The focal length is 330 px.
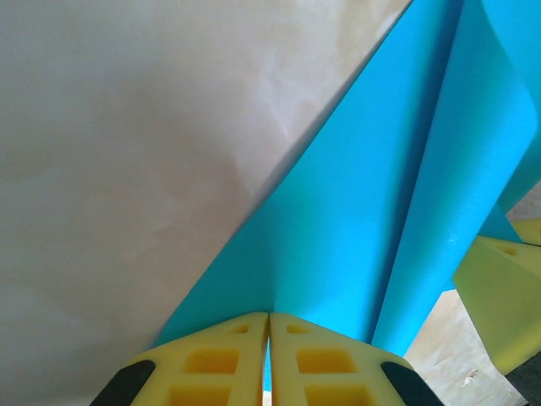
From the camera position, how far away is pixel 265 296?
0.284 feet

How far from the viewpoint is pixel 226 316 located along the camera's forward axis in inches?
3.30

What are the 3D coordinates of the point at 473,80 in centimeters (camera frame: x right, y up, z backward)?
(4.5, 2.7, -7.1)

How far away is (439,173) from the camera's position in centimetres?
8.2

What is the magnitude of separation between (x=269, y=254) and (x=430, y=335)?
0.114 m

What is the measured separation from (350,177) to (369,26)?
3.3 centimetres

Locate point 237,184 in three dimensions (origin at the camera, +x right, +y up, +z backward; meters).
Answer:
(-0.006, 0.004, -0.069)

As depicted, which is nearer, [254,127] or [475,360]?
[254,127]

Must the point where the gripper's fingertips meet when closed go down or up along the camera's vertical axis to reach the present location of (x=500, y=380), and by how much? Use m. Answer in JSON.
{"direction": "down", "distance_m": 0.099}

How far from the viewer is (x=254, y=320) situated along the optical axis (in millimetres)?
82

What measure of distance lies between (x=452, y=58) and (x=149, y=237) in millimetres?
76

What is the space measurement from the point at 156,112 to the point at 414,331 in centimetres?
10.5

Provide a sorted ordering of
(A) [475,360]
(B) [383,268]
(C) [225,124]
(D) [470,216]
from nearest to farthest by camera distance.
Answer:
1. (C) [225,124]
2. (D) [470,216]
3. (B) [383,268]
4. (A) [475,360]

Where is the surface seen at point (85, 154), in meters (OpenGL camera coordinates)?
(-0.029, 0.008, -0.053)

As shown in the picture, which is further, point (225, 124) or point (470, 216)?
point (470, 216)

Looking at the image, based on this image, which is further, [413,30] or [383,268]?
[383,268]

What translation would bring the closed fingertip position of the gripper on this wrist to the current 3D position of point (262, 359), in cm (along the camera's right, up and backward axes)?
(-0.1, 0.2, 2.3)

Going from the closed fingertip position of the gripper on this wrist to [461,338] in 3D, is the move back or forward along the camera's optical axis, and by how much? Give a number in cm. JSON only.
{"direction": "forward", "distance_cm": 7.9}

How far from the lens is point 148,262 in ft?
0.221

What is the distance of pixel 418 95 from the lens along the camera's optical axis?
3.09 inches

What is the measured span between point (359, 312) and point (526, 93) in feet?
0.250

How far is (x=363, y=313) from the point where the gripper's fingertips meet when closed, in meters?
0.038

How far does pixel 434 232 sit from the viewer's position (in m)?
0.088

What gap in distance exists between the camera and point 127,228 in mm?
62

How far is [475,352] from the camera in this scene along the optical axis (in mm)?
194

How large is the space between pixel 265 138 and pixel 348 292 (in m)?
0.059

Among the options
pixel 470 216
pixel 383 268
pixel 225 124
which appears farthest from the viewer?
pixel 383 268
